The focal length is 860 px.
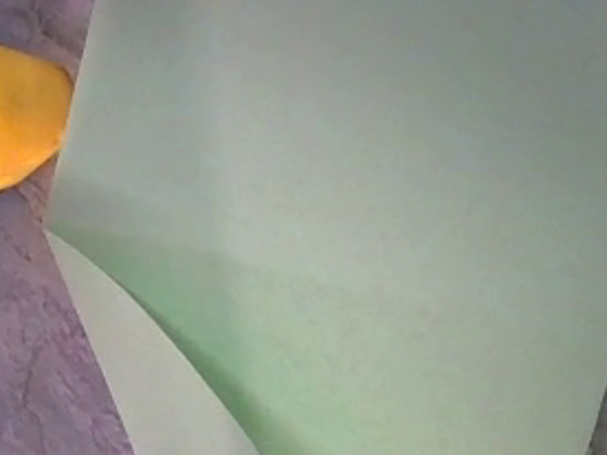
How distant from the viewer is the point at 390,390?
0.13m

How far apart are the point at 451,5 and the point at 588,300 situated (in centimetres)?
4.6

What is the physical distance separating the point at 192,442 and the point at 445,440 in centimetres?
5.1

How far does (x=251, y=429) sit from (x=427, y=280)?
43 millimetres

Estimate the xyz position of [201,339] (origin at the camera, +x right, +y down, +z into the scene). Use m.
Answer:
(-0.018, 0.020, 0.154)

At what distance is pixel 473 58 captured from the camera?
123 mm

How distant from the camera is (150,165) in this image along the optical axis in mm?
162

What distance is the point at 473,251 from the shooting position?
4.83 inches

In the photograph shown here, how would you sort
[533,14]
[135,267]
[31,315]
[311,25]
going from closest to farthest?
1. [533,14]
2. [311,25]
3. [135,267]
4. [31,315]

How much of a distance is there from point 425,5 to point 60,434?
13.3 centimetres

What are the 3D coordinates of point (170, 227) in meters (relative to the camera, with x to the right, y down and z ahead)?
(-0.025, 0.000, 0.159)

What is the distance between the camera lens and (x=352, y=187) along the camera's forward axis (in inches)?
5.30

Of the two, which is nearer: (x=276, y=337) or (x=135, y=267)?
(x=276, y=337)

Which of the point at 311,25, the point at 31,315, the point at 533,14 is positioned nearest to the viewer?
the point at 533,14

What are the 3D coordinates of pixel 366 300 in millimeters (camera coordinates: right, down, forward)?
(10, 11, 133)

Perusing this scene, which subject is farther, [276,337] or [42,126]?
[42,126]

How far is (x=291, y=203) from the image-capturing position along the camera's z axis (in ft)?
0.47

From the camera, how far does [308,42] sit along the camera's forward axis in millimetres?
141

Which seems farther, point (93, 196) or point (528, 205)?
point (93, 196)

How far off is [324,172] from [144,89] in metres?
0.05

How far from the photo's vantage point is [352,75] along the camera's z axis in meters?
0.14

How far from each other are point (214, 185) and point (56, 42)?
2.82 inches

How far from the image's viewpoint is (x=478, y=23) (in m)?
0.12
